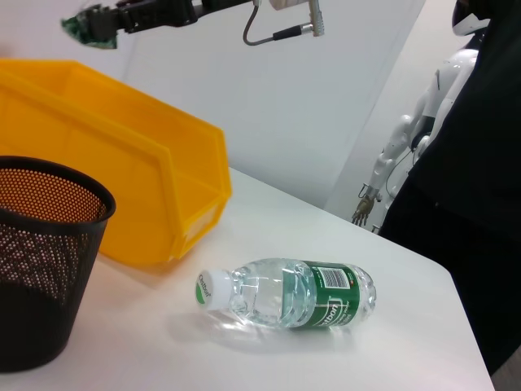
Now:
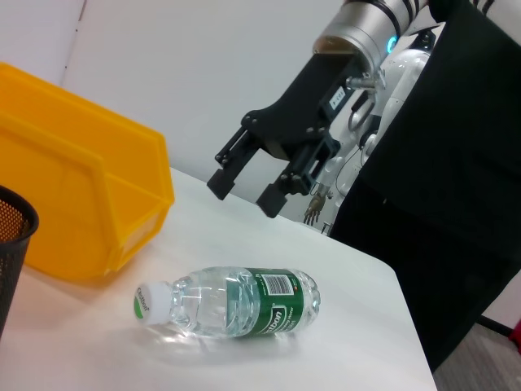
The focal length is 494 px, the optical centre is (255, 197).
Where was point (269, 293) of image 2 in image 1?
[326, 286]
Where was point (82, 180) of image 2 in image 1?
[150, 170]
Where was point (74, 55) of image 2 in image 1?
[135, 56]
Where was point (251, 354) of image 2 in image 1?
[306, 345]
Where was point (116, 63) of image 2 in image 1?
[175, 62]
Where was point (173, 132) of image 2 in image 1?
[228, 130]
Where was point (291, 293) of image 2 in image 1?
[347, 287]
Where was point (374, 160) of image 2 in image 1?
[425, 161]
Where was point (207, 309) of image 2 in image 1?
[265, 298]
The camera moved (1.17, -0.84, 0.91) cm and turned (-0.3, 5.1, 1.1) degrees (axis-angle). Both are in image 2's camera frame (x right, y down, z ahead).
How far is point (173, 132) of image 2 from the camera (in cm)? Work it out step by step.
Same point in image 1: (228, 130)
Lens distortion: small
Corrected for the turn = (228, 130) rotated by (0.3, -5.1, -1.1) degrees = (182, 128)
Disparity in x = 182 - 173 = 9 px, too small to triangulate
Depth by eye ≈ 81.7 cm
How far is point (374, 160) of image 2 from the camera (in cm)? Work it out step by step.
Same point in image 1: (425, 161)
Lens distortion: small
Corrected for the turn = (425, 161) rotated by (0.3, -5.1, -1.1) degrees = (377, 157)
Disparity in x = 377 - 374 = 3 px, too small to triangulate
Depth by eye ≈ 105.1 cm
